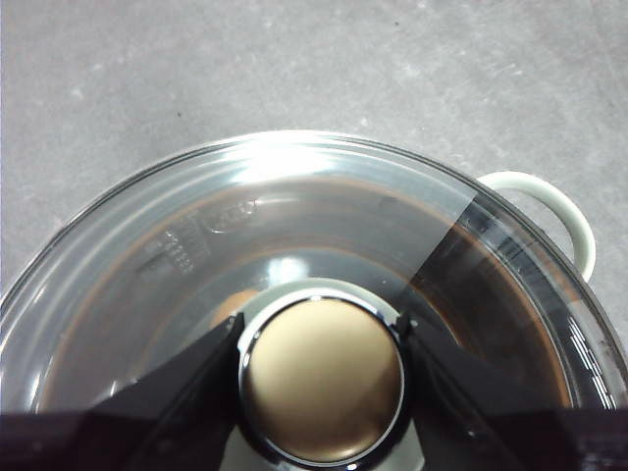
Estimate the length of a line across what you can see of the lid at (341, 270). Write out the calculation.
True size ≈ 21.4 cm
Opposite edges: (25, 272), (572, 269)
Apparent size = sqrt((572 - 25)^2 + (272 - 269)^2) = 547 px
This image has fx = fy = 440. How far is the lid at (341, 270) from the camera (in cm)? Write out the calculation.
Depth = focal length * true size / apparent size = 440 * 21.4 / 547 = 17.2 cm
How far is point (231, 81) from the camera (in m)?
0.398
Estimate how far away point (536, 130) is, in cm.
39.0
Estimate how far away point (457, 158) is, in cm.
37.5
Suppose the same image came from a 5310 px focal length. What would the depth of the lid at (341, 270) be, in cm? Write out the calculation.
Depth = focal length * true size / apparent size = 5310 * 21.4 / 547 = 207.7 cm
